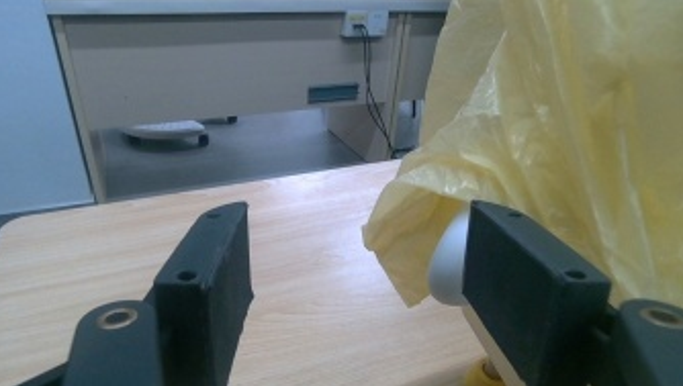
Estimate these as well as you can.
(1) If you measured straight from pixel (291,158) to pixel (354,1) with a ruler, what would you get?
Solution: Looks like 75 cm.
(2) please estimate depth for pixel (70,195)
Solution: It's about 143 cm away.
(3) Is pixel (291,158) in excess of 120 cm from the lens?
Solution: Yes.
(4) Which is more close to camera, pixel (320,311) or pixel (41,225)?
Solution: That would be pixel (320,311).
(5) Relative to the camera, is pixel (223,99) nearer than pixel (303,244)?
Solution: No.
(6) Please estimate how far pixel (41,225) lies from pixel (223,99).
Solution: I get 115 cm.
(7) How far is pixel (354,1) from where the picture was taken?
Solution: Looks like 157 cm.
